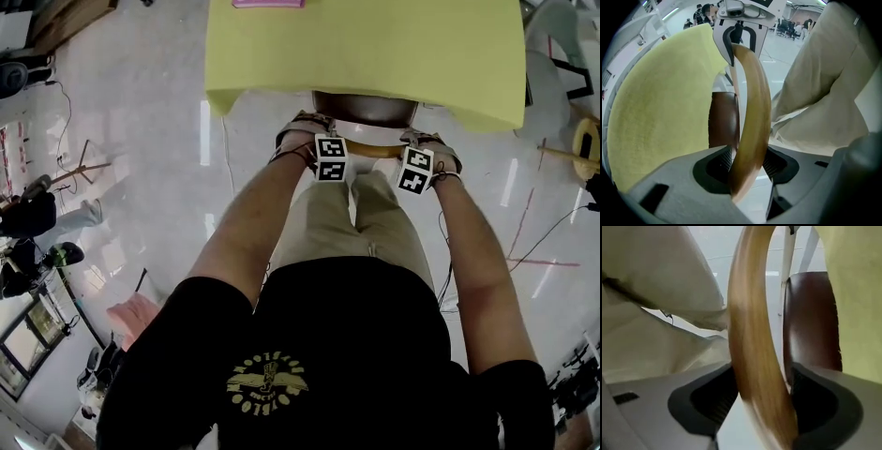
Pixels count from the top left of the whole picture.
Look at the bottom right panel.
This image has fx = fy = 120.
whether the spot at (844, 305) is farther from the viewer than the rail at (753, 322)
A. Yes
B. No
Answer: A
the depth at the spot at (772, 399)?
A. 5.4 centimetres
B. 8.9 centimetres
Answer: B
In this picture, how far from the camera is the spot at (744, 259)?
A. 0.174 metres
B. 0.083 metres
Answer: B
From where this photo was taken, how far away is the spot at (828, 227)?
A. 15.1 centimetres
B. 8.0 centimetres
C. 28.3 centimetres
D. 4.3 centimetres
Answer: A
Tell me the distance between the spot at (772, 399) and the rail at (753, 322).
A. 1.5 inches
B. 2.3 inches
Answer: B
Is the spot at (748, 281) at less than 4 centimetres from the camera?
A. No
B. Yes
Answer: A
